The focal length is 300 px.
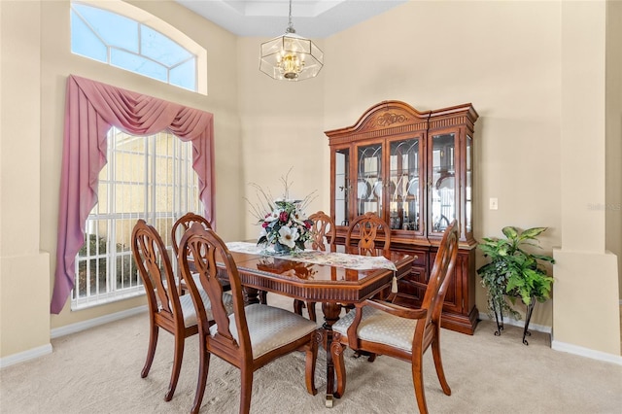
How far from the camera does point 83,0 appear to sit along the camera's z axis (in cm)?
296

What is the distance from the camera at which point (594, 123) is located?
2283 millimetres

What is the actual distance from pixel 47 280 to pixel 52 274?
0.33 m

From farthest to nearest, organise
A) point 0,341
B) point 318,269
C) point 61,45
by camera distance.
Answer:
1. point 61,45
2. point 0,341
3. point 318,269

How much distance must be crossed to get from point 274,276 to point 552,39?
3233mm

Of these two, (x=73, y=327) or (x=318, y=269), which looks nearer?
(x=318, y=269)

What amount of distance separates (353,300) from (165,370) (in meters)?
1.51

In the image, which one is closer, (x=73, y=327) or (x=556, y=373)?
(x=556, y=373)

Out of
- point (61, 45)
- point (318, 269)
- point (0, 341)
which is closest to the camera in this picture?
point (318, 269)

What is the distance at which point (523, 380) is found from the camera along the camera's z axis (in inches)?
77.2

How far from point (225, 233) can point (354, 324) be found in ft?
9.42

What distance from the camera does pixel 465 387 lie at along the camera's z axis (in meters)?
1.88

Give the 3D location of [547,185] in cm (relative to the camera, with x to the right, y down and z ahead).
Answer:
(215, -20, 273)

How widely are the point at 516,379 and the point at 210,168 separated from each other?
3612 millimetres

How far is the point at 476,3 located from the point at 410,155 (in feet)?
5.58

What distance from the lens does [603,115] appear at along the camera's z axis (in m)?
2.25

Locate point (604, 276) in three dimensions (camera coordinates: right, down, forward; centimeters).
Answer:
(221, 52, 225)

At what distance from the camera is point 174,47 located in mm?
3770

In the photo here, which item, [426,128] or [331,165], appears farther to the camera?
[331,165]

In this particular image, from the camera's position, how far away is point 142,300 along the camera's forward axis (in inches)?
130

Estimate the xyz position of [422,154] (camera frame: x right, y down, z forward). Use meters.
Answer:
(1.11, -0.53, 2.99)

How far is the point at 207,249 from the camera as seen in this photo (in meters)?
1.43

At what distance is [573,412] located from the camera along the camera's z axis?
1659 mm
